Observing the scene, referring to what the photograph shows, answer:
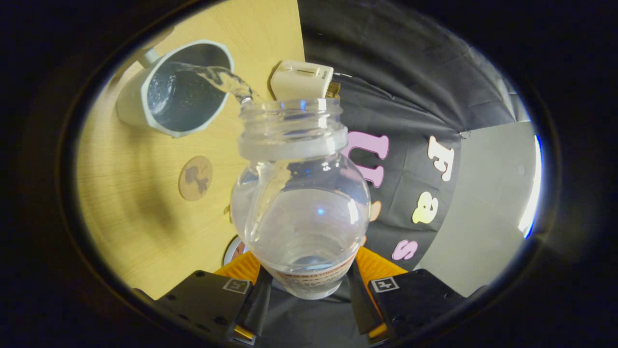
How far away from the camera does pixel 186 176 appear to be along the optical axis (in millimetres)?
201

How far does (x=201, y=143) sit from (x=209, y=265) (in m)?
0.377

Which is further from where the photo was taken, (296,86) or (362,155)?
(362,155)

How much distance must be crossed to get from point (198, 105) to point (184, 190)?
196 mm

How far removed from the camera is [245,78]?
245 millimetres

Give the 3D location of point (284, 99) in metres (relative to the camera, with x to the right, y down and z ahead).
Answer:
(-0.087, -0.287, 0.426)

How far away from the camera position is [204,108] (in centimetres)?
8.6

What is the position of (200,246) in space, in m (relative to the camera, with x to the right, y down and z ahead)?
(-0.264, 0.179, 0.270)

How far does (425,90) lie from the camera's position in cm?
73.3

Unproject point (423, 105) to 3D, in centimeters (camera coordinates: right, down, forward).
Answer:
(86.5, -67.2, 86.9)

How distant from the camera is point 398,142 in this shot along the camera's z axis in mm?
911

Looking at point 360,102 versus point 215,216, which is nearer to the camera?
point 215,216

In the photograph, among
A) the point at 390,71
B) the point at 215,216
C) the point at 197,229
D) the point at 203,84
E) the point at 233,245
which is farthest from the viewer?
the point at 390,71

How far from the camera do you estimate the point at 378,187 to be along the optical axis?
2.947ft

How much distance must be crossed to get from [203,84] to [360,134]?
0.929 meters

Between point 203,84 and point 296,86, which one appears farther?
point 296,86

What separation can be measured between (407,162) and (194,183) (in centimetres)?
109.7

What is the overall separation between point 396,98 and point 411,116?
0.607 feet

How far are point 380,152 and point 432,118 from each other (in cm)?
69.7

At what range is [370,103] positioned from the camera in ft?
2.962

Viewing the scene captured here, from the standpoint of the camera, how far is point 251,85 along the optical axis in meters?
0.287

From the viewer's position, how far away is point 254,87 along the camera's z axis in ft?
0.986

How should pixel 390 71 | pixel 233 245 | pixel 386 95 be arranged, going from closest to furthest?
pixel 233 245, pixel 390 71, pixel 386 95
